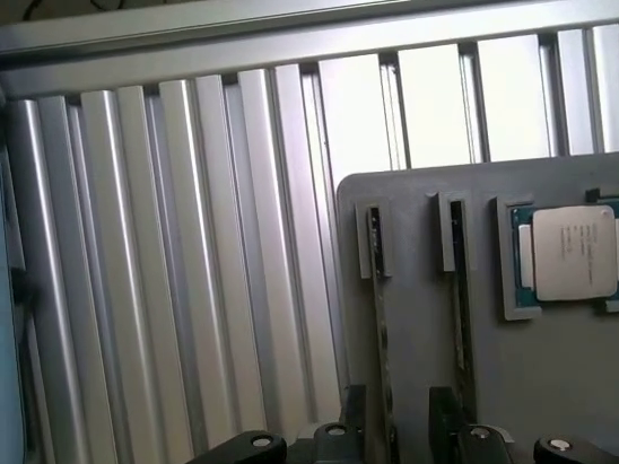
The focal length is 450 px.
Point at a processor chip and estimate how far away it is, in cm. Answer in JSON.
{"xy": [573, 237], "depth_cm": 20.0}
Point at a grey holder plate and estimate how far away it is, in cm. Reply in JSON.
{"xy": [583, 371], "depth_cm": 21.6}
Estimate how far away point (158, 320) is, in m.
0.228
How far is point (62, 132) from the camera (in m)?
0.225
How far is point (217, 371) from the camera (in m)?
0.228
